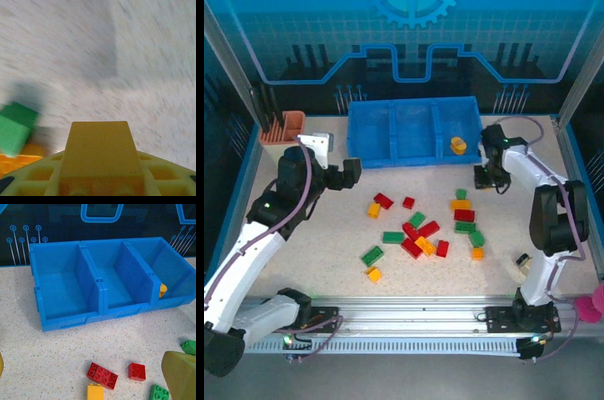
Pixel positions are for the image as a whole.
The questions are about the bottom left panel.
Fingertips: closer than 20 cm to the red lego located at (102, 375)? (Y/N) N
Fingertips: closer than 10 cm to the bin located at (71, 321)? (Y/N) N
